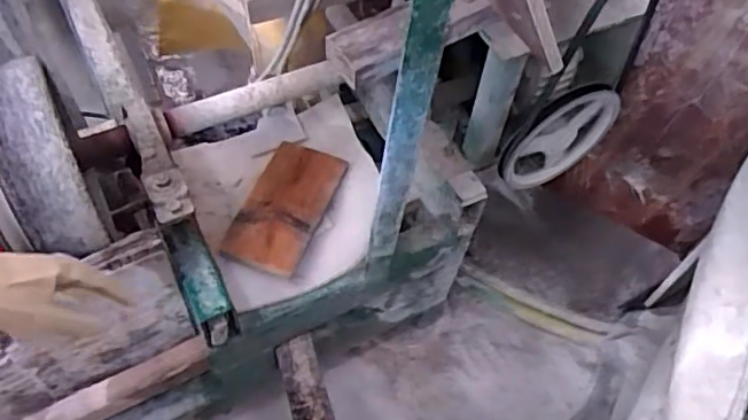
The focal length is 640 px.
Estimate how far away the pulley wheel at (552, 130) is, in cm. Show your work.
Edge pixels: (508, 185), (612, 88)
Actual span ≈ 22.6 cm
Apparent span = √((612 − 508)² + (185 − 88)²) = 142 px
Depth = focal length × actual span / apparent span = 640 × 22.6 / 142 = 101.9 cm
